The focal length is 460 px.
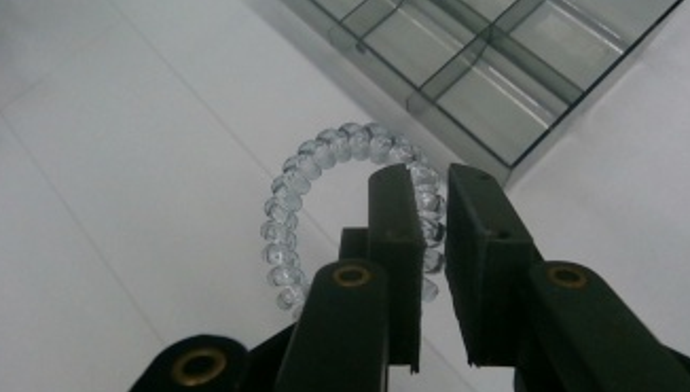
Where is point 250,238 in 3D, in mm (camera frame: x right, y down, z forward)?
(-47, 21, 239)

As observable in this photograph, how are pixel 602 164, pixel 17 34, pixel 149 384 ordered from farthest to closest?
pixel 17 34, pixel 602 164, pixel 149 384

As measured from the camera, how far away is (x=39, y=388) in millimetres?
234

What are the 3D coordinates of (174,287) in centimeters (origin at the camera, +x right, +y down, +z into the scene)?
(-8.4, 4.5, 23.8)

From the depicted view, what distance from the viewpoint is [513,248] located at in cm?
7.5

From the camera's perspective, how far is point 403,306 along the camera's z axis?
3.09 inches

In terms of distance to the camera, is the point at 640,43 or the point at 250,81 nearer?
the point at 640,43

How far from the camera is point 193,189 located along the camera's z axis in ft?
0.829

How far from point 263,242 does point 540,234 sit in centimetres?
13.7

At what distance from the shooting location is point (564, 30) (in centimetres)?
24.2

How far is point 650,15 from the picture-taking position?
0.222 m

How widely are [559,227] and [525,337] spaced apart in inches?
6.22

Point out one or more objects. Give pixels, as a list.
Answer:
- clear coil ring [301, 179]

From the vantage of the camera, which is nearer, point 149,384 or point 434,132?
point 149,384

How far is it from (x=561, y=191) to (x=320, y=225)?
121 mm

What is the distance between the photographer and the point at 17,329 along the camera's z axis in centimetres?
24.5

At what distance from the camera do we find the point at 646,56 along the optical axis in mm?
232

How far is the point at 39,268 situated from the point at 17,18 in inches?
6.68
